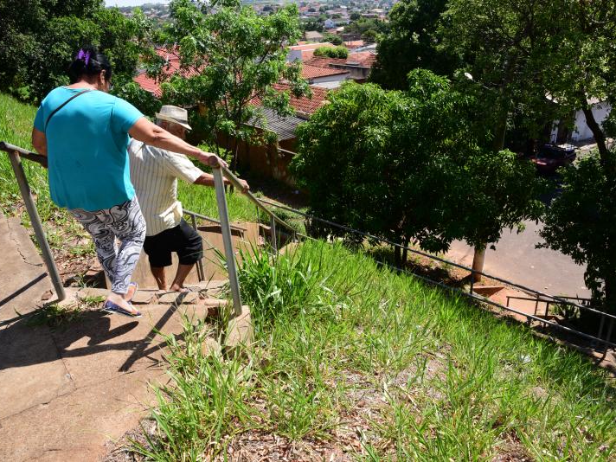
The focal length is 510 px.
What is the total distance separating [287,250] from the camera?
14.1 feet

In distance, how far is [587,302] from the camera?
464 inches

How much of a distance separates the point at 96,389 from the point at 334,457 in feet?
4.18

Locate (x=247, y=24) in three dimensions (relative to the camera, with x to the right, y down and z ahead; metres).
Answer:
(-1.55, -5.25, 13.00)

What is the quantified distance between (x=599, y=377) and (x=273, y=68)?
1120cm

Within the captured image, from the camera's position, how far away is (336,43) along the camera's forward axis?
7767 cm

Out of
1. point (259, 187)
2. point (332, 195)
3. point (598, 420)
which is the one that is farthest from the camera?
point (259, 187)

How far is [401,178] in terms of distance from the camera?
35.8ft

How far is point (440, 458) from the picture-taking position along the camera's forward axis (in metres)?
2.34

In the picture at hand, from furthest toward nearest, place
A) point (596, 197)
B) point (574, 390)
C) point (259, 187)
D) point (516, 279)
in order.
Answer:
point (259, 187)
point (516, 279)
point (596, 197)
point (574, 390)

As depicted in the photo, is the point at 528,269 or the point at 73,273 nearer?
the point at 73,273

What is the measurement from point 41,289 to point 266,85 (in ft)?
37.4

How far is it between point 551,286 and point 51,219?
12526mm

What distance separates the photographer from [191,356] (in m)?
2.78

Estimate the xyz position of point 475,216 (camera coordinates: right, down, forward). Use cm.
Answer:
(339, -29, 1025)

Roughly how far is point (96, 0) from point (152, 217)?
24330mm

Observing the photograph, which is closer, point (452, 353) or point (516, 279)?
point (452, 353)

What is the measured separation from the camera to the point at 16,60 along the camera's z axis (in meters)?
19.6

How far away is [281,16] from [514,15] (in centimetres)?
574

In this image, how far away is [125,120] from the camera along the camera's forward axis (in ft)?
8.88

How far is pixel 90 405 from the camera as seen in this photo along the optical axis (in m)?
2.57

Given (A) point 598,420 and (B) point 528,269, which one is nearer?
(A) point 598,420

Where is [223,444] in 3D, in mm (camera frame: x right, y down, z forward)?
(-386, 977, 2345)
